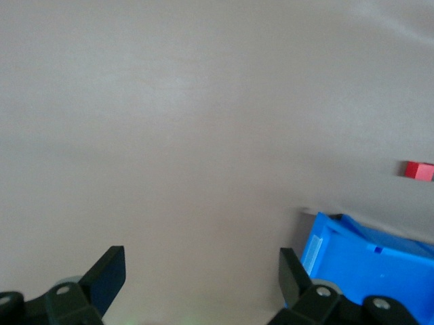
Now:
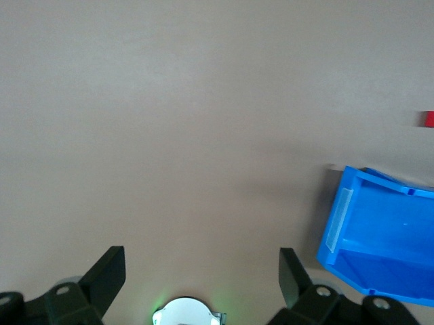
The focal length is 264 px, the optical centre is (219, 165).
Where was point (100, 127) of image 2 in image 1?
[76, 154]
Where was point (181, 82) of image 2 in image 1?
[157, 115]
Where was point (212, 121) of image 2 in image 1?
[186, 156]
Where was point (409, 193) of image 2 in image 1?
[376, 251]
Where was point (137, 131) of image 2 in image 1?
[112, 160]
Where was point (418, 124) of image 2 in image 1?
[396, 173]
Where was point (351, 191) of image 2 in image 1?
[321, 240]
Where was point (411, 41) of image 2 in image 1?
[390, 90]
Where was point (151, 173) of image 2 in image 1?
[123, 203]
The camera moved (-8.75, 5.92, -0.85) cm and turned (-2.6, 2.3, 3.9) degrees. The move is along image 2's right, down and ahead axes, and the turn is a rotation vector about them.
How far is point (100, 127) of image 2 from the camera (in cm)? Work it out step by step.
In image 1: (76, 154)
Lens distortion: small
With the camera's turn undone = (76, 154) rotated by (2.6, -2.3, -3.9) degrees = (61, 152)
Shift in x = 61 - 100 = -39 px
Pixels from centre = 61 - 219 = -158 px
Depth = (focal length * move right - pixels from centre * move ahead) / shift = (264 * (-8.75) - (-158) * (-0.85)) / (-39) = (-2310 - 134.3) / (-39) = -2444.3 / (-39) = 62.7 cm
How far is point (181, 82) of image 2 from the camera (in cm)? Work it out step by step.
In image 1: (157, 115)
Lens distortion: small
With the camera's turn undone = (157, 115) rotated by (2.6, -2.3, -3.9) degrees = (141, 107)
Shift in x = 141 - 181 = -40 px
Pixels from centre = 141 - 219 = -78 px
Depth = (focal length * move right - pixels from centre * move ahead) / shift = (264 * (-8.75) - (-78) * (-0.85)) / (-40) = (-2310 - 66.3) / (-40) = -2376.3 / (-40) = 59.4 cm
